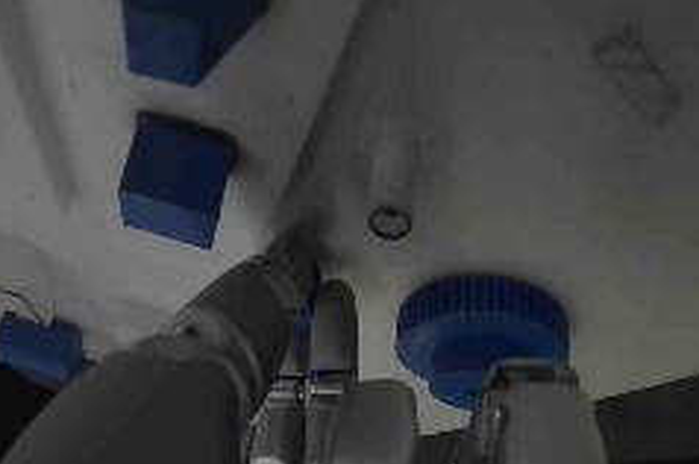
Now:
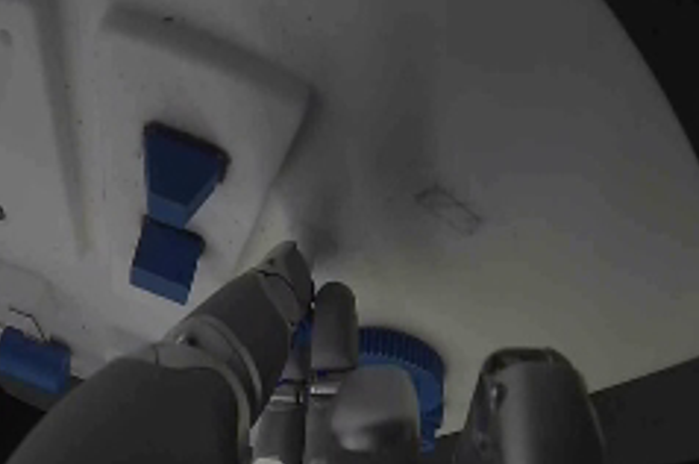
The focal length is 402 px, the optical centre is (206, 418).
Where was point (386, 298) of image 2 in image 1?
[513, 228]
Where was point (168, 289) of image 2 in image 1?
[186, 226]
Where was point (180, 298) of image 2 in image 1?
[203, 240]
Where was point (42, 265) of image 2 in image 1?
[25, 228]
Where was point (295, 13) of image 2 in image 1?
out of view
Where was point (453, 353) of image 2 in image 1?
[588, 312]
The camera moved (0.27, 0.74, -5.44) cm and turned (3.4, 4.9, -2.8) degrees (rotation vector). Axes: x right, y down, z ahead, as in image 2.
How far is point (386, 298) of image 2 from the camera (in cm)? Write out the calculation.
Same point in image 1: (513, 228)
Lens distortion: too large to triangulate
Depth ≈ 14.1 cm
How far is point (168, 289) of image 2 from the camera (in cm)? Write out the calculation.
Same point in image 1: (186, 226)
Lens distortion: too large to triangulate
Depth ≈ 13.6 cm
